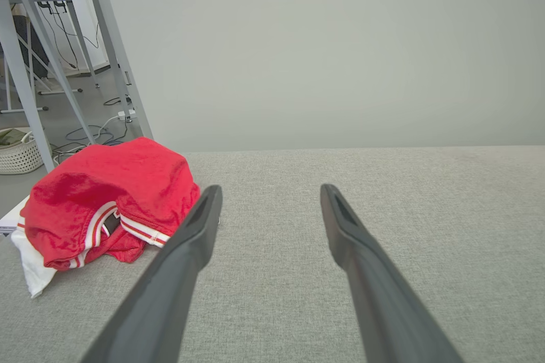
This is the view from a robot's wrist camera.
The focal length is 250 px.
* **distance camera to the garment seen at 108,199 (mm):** 276
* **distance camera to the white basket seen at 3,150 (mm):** 1005
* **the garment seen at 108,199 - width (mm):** 133
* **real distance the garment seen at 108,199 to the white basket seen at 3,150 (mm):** 1178
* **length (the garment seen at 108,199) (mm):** 231
